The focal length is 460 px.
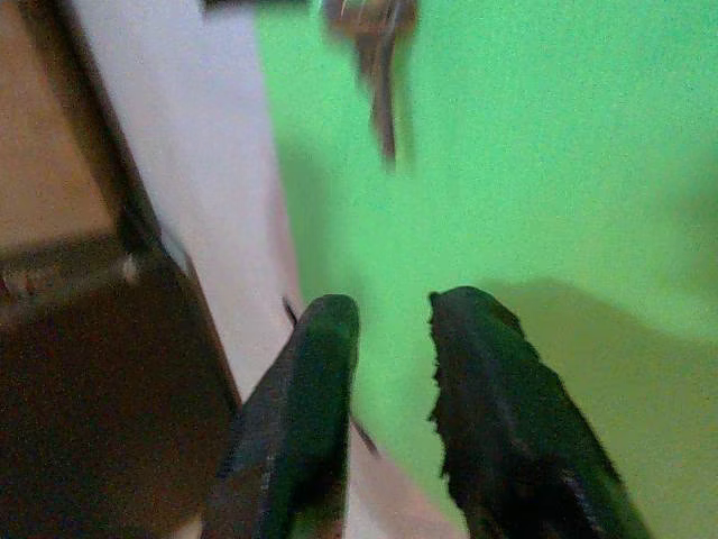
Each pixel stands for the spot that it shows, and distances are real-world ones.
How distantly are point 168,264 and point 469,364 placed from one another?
1.815ft

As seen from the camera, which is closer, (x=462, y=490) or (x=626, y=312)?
(x=462, y=490)

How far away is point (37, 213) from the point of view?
1.891ft

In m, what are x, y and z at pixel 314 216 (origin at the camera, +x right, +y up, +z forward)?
(-0.022, 0.024, 0.229)

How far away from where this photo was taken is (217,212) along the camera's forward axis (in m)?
0.375

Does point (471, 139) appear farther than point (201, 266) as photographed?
No

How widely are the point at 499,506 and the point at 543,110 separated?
78mm

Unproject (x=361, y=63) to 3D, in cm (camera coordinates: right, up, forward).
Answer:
(0.1, 6.2, 13.9)

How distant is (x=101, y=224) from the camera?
606 mm

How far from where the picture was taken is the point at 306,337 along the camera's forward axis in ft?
0.256

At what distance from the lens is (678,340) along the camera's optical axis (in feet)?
0.304

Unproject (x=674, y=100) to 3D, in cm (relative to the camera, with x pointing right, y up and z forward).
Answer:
(5.4, 2.8, 7.8)

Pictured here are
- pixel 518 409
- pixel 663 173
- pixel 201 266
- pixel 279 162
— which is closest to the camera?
pixel 518 409

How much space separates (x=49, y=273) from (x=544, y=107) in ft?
1.995

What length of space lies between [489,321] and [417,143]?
72 mm

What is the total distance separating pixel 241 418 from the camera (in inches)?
2.64

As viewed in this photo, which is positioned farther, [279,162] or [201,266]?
[201,266]

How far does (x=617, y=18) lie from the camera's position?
0.260 ft

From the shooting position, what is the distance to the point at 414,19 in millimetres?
118

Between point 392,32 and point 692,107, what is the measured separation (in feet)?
0.256

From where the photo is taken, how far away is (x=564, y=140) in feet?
0.315

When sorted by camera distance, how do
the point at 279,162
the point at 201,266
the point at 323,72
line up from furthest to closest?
the point at 201,266
the point at 279,162
the point at 323,72

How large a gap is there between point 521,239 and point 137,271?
52.5 cm
